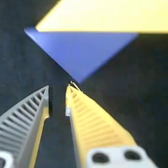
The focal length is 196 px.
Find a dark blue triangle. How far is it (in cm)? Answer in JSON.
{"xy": [80, 51], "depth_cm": 12.9}
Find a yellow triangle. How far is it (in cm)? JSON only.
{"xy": [121, 0], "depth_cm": 11.6}
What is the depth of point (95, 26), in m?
0.12
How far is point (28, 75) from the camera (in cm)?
14.1
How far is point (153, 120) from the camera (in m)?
0.15
